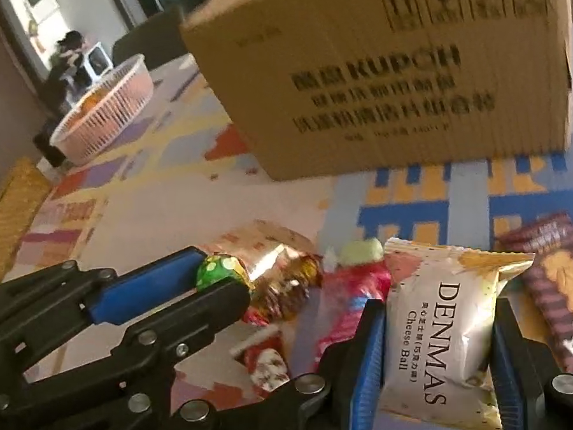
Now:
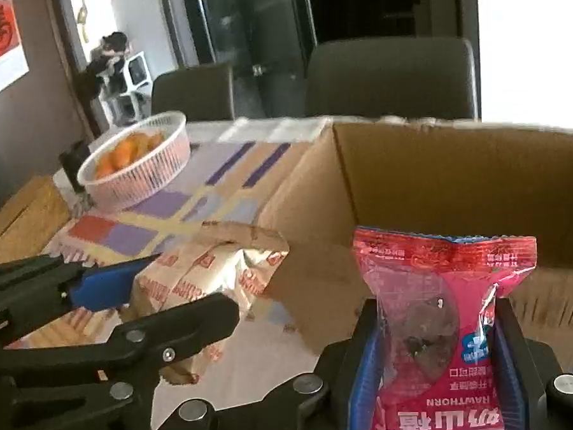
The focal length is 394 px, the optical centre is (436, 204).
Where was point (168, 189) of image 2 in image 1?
[136, 121]
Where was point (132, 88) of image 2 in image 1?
[97, 79]
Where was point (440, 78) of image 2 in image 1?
out of view
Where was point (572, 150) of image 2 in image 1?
out of view
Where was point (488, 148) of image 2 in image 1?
out of view
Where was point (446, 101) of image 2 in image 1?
out of view
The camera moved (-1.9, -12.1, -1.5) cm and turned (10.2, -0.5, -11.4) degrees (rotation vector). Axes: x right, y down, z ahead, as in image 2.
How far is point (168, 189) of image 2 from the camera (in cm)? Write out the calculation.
In image 1: (136, 121)
Lens distortion: too large to triangulate
Estimated depth ≈ 56.3 cm
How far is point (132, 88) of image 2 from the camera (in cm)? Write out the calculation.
In image 1: (97, 79)
Lens distortion: too large to triangulate
Estimated depth ≈ 159.7 cm
